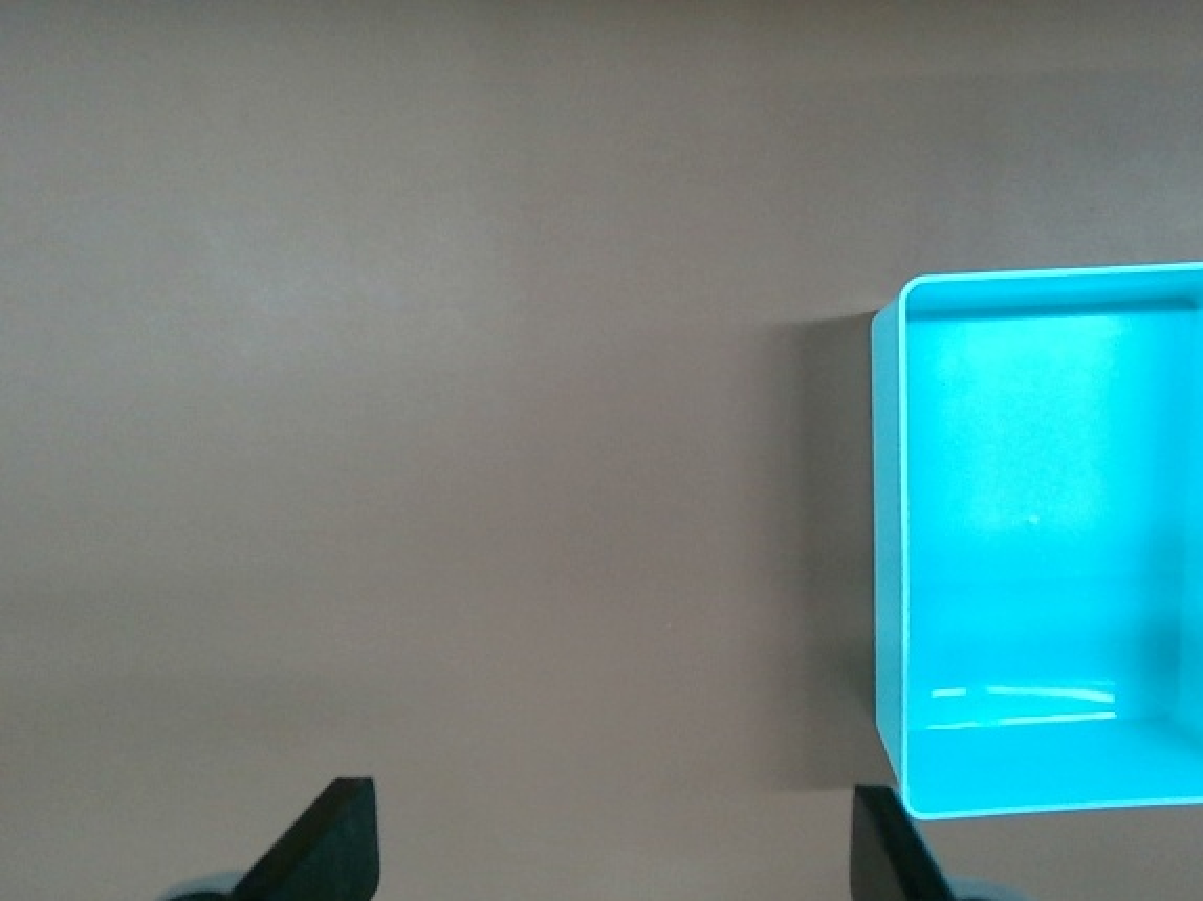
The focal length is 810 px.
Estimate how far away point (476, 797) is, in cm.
58.8
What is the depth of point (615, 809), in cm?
59.1
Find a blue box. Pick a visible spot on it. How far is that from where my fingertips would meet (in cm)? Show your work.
Where the fingertips would meet: pixel (622, 801), depth ≈ 16.4 cm
Blue box: pixel (1097, 434), depth ≈ 55.3 cm
Ahead = object depth - fingertip depth = 55.3 - 16.4 = 38.9 cm
Right of the fingertips ≈ 30.0 cm
Down from the fingertips ≈ -10.9 cm
Distance = √(ahead² + right² + down²) = √(38.9² + 30.0² + (-10.9)²) = 50.3 cm
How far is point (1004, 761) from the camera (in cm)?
53.4
